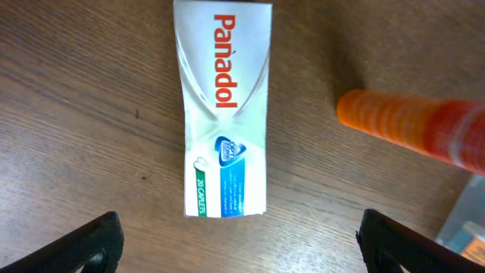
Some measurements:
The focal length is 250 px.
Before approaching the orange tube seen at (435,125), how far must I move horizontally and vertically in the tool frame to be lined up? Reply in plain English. Move the gripper 8.2 centimeters right and 3.1 centimeters up.
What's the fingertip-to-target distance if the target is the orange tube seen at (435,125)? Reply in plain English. 9.1 centimeters, roughly.
